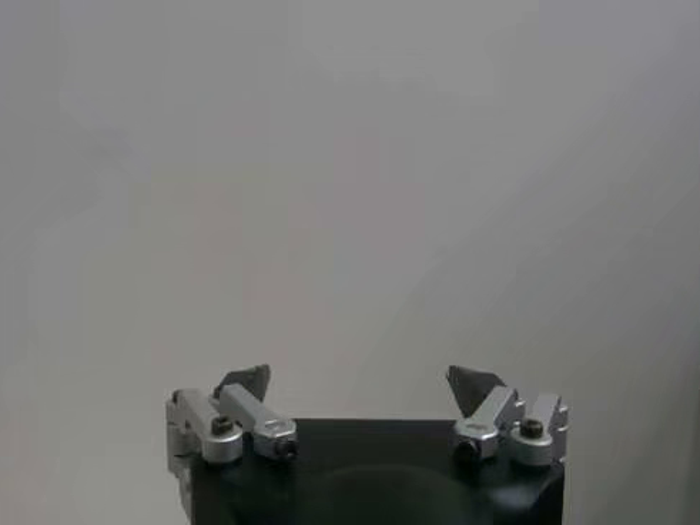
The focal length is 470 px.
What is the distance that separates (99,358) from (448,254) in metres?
0.399

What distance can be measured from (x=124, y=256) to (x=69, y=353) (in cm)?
12.6

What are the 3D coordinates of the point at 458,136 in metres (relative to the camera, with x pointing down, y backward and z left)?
(-0.131, -0.497, -0.113)

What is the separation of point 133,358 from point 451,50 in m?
0.477

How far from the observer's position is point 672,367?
19.41 inches

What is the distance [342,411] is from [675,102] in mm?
471

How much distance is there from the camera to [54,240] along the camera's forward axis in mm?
522

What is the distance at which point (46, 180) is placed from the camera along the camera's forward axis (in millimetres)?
522

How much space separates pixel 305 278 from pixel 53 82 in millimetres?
358

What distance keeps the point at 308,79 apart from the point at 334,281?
215 millimetres

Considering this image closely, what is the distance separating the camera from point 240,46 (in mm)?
497

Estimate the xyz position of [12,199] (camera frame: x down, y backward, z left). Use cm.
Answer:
(-7.2, -52.4, 38.4)

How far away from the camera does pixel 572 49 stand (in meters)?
0.496

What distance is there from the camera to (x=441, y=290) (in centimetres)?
49.5

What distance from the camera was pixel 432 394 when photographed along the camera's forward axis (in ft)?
1.623

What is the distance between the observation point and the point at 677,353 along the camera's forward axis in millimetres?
493

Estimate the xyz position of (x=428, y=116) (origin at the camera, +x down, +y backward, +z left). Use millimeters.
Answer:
(-153, -498, -82)

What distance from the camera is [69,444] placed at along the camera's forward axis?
51.0cm
